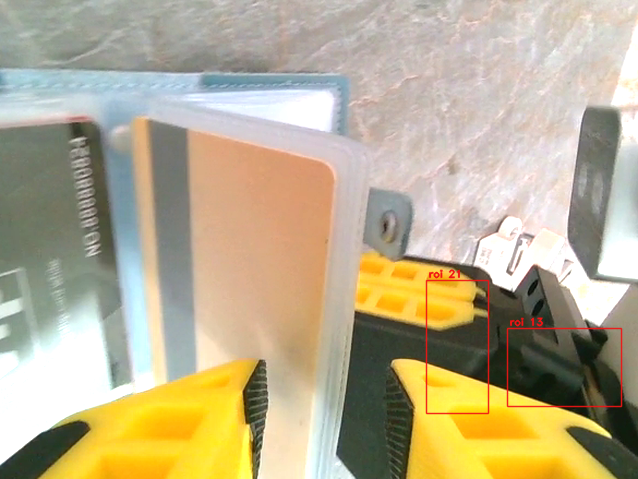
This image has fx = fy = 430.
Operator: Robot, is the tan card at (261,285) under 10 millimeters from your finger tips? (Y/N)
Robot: N
